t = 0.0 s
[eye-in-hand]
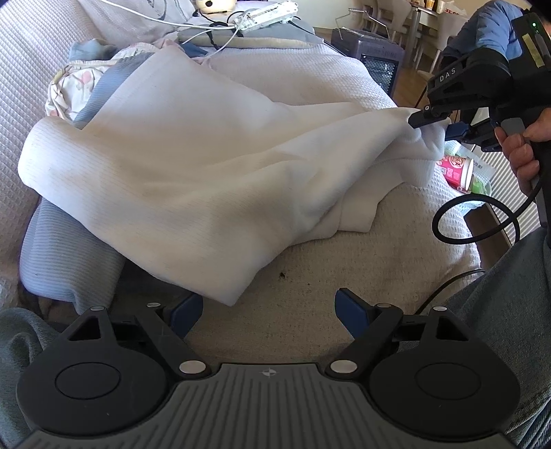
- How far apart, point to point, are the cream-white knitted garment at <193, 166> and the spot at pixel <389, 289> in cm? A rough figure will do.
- Going straight from the cream-white knitted garment at <193, 166> to the spot at pixel <389, 289> covers 21 centimeters.
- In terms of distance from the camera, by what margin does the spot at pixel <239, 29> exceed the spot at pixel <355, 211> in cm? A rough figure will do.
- Measured from the camera, the spot at pixel <239, 29> sits behind the spot at pixel <355, 211> by 28 centimeters.
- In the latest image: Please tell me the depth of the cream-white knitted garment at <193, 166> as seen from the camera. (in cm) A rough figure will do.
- The z-distance from the camera to the cream-white knitted garment at <193, 166> is 23 centimeters.
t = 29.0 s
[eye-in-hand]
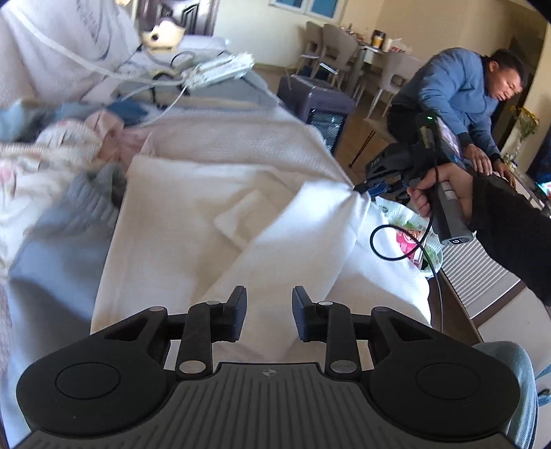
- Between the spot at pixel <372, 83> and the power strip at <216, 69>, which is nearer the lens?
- Between the power strip at <216, 69> and the spot at pixel <372, 83>, the lens is nearest to the power strip at <216, 69>.
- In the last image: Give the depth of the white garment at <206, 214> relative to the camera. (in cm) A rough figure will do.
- The distance from the camera to the white garment at <206, 214> is 31 centimeters.
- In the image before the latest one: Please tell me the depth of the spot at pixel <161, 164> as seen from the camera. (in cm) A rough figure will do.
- As far as I can tell, the spot at pixel <161, 164> is 21 centimeters from the camera.
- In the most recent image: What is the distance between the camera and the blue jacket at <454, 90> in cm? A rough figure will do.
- The estimated depth of the blue jacket at <454, 90> from the camera is 70 centimeters.
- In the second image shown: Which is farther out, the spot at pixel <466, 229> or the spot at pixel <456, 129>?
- Looking at the spot at pixel <466, 229> and the spot at pixel <456, 129>, the one further back is the spot at pixel <456, 129>.
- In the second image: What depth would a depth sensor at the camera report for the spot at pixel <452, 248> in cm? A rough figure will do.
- The spot at pixel <452, 248> has a depth from the camera of 61 centimeters.
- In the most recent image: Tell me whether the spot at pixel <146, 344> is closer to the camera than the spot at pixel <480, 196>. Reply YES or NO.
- YES
